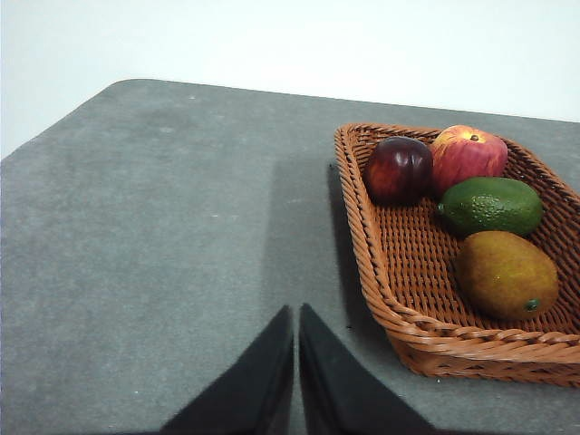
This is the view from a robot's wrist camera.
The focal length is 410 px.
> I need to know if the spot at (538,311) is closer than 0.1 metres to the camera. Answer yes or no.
no
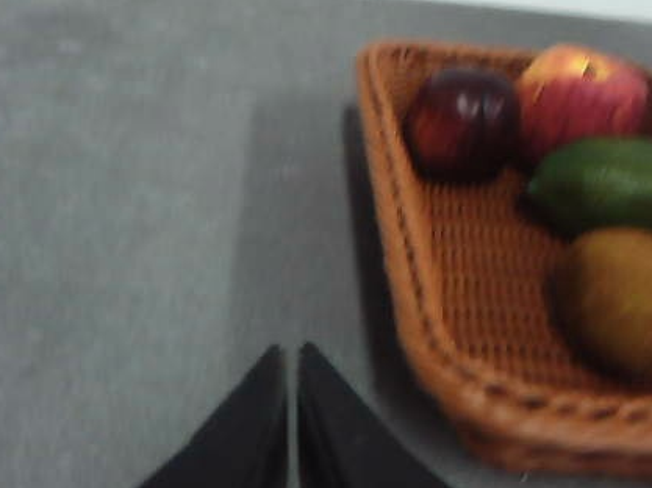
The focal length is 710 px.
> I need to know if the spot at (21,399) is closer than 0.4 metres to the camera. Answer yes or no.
yes
